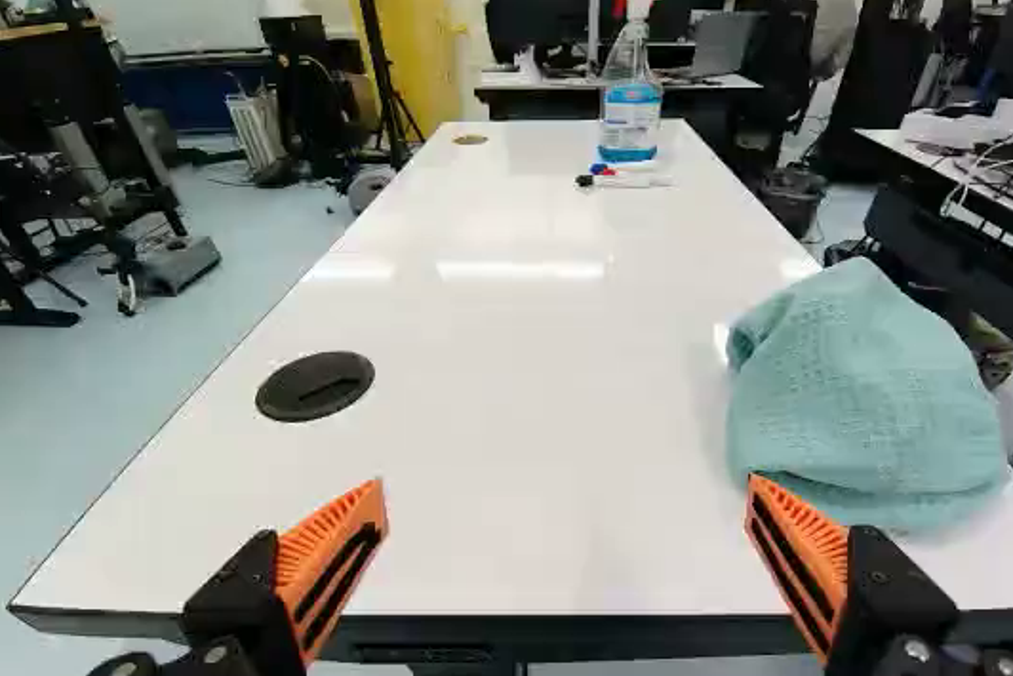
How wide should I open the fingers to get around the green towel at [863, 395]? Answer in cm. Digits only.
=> 16.5
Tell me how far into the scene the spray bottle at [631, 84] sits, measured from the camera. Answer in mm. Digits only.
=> 777
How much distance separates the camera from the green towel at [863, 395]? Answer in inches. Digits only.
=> 10.6
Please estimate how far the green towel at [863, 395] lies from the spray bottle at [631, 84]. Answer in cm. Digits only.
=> 73.7
